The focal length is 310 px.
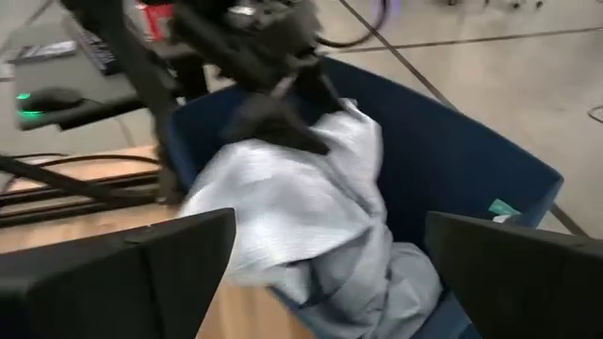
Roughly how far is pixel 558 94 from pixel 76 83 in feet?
10.881

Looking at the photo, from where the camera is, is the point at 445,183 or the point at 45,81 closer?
the point at 445,183

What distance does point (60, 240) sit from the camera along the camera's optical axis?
0.541 metres

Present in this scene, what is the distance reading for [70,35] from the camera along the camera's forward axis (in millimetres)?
966

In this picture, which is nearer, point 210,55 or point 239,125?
point 239,125

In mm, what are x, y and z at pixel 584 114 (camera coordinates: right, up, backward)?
(2209, 444, -2366)

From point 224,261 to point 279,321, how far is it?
409 millimetres

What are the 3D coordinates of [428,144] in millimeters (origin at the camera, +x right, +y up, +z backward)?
(170, 36, -412)

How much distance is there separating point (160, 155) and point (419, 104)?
442mm

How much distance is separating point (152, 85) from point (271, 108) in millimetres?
329

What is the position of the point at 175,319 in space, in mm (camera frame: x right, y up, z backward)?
(-30, -35, -71)

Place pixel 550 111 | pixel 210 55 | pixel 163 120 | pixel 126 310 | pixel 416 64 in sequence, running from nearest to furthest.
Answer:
1. pixel 126 310
2. pixel 210 55
3. pixel 163 120
4. pixel 550 111
5. pixel 416 64

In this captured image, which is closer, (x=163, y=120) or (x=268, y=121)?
(x=268, y=121)

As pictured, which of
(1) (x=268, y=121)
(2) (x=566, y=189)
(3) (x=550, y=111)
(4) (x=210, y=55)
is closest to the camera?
(1) (x=268, y=121)

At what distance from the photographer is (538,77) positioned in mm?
2767

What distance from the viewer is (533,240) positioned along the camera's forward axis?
6.9cm

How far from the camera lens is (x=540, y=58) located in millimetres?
3026

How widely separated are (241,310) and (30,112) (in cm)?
66.0

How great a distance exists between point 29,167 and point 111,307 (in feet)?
1.997

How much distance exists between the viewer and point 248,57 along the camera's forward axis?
29.1 centimetres

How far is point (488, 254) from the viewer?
0.082m

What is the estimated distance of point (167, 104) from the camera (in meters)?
0.502

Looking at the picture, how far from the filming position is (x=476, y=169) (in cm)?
36.6
